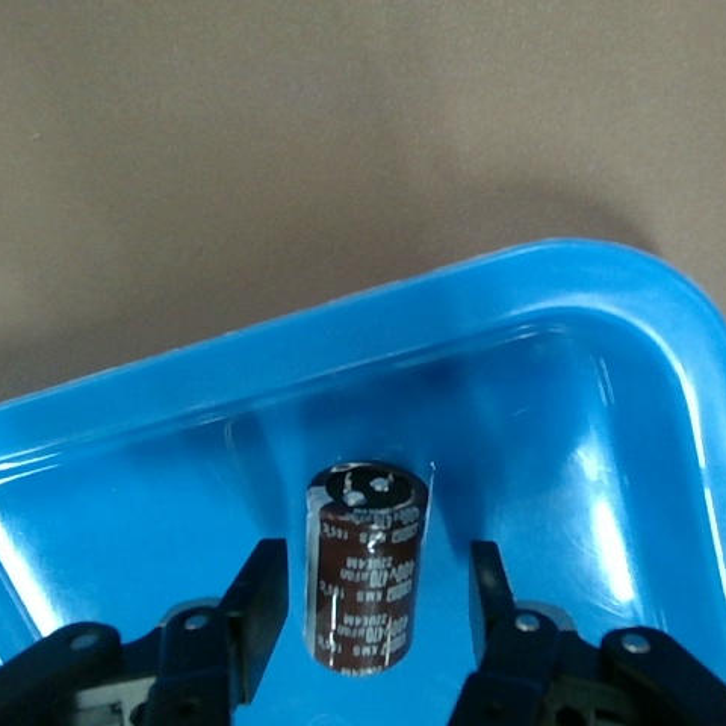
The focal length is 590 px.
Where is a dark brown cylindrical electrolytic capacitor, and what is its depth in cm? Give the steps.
Pixel: (366, 507)
Endpoints: (365, 673), (367, 463)
Size in the image = sqrt((367 - 365)^2 + (673 - 463)^2) = 210 px
Real size ≈ 5.2 cm
Distance = focal length * real size / size in the image = 590 * 5.2 / 210 = 14.6 cm
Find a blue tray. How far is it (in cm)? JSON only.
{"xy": [557, 381], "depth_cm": 14.7}
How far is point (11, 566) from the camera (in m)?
0.183
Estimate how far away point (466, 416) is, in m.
0.152
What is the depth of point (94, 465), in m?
0.168
